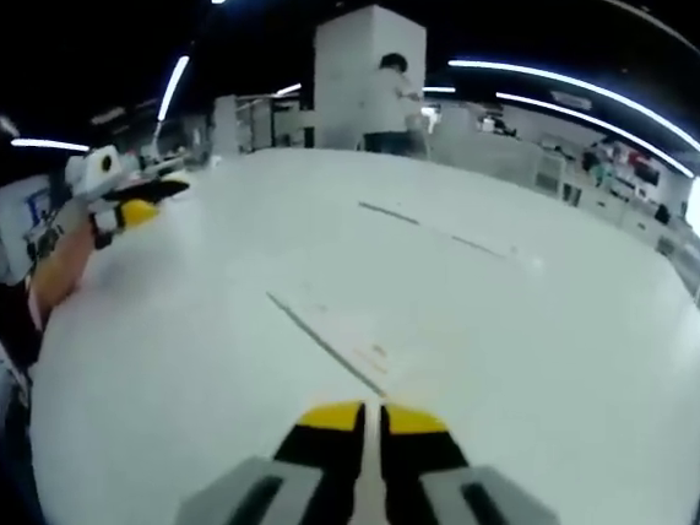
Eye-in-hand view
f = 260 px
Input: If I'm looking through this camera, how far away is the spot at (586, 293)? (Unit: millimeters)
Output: 192
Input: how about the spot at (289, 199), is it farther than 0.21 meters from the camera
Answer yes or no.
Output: yes
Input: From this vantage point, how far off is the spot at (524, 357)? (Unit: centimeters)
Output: 14.2
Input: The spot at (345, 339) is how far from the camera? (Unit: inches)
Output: 6.7
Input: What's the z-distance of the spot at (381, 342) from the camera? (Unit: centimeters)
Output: 16.6
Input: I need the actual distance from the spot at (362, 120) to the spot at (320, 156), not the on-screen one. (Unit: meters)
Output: 1.625
